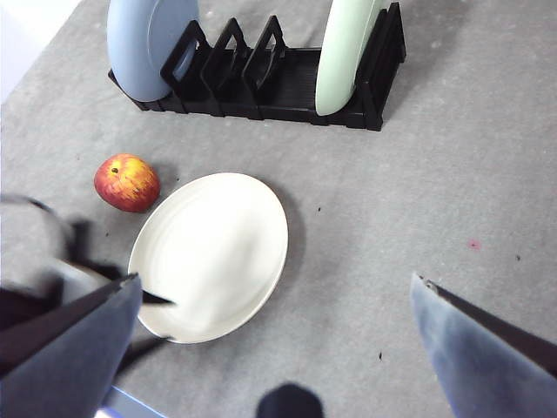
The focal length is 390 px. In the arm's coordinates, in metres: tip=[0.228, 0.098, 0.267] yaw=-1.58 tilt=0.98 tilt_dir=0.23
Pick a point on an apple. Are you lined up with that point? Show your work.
Apple: at (126, 182)
Where the gripper would land if lowered vertically: (380, 391)
Gap right in the picture ≈ -0.273 m
Gap up in the picture ≈ 0.236 m
Picture right, in the arm's axes = (cos(yaw), sin(yaw)) = (cos(-1.58), sin(-1.58)) = (-0.009, -1.000)
Picture up, in the arm's axes = (-sin(yaw), cos(yaw)) = (1.000, -0.009)
Move = gap right × picture right + gap up × picture up = -0.273 × (-0.009, -1.000) + 0.236 × (1.000, -0.009) = (0.238, 0.271) m
Target = tip + move = (0.228, 0.098) + (0.238, 0.271) = (0.466, 0.369) m
Distance to move = √(0.238² + 0.271²) = 0.361 m
Lined up (within 0.02 m)? 0.361 ≥ 0.02, so no
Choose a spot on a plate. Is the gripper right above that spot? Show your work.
Plate: at (210, 250)
Where the gripper would land if lowered vertically: (380, 391)
Gap right in the picture ≈ -0.179 m
Gap up in the picture ≈ 0.157 m
Picture right, in the arm's axes = (cos(yaw), sin(yaw)) = (cos(-1.58), sin(-1.58)) = (-0.009, -1.000)
Picture up, in the arm's axes = (-sin(yaw), cos(yaw)) = (1.000, -0.009)
Move = gap right × picture right + gap up × picture up = -0.179 × (-0.009, -1.000) + 0.157 × (1.000, -0.009) = (0.159, 0.178) m
Target = tip + move = (0.228, 0.098) + (0.159, 0.178) = (0.387, 0.276) m
Distance to move = √(0.159² + 0.178²) = 0.239 m
Lined up (within 0.02 m)? 0.239 ≥ 0.02, so no
